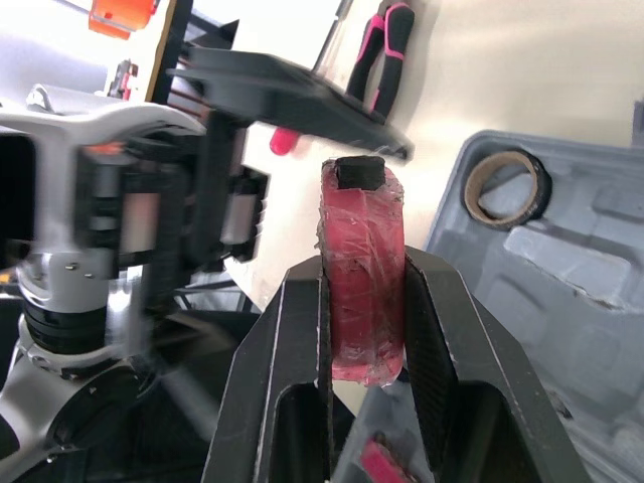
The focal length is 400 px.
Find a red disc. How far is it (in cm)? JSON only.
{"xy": [363, 301], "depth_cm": 8.3}
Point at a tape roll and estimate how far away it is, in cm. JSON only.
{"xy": [508, 187], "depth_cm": 20.0}
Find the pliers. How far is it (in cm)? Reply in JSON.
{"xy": [387, 40], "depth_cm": 27.9}
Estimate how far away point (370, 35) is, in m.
0.30
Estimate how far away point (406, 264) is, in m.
0.09
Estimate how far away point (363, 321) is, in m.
0.08
